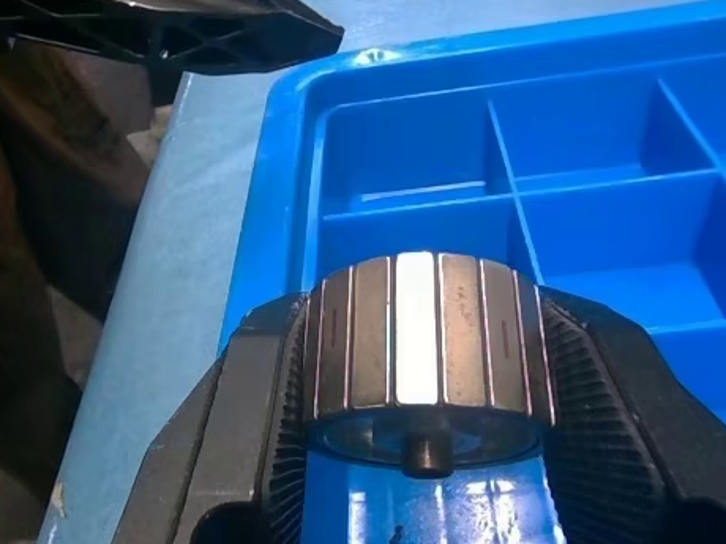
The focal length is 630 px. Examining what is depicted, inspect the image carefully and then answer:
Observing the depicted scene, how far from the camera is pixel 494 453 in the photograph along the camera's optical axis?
0.294ft

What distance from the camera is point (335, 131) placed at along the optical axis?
209mm

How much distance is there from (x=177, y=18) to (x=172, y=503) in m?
0.079

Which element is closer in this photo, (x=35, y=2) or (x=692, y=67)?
(x=35, y=2)

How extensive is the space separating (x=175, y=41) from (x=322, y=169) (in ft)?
0.279

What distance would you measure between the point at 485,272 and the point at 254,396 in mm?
36

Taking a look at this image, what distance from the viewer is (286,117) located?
18.9 cm

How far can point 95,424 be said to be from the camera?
185mm

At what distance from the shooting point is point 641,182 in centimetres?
16.9

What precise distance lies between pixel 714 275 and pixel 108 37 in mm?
167

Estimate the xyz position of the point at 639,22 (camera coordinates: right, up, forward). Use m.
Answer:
(0.084, 0.076, 0.188)

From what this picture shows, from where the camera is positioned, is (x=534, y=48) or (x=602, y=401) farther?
(x=534, y=48)

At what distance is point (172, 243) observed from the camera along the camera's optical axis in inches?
9.16

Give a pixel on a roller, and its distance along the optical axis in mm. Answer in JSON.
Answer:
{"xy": [425, 380], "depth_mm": 77}

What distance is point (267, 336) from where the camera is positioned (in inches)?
3.20

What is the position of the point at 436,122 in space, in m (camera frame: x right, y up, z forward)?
(0.024, 0.050, 0.208)

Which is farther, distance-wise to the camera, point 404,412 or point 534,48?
point 534,48

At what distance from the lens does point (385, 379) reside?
0.253 feet
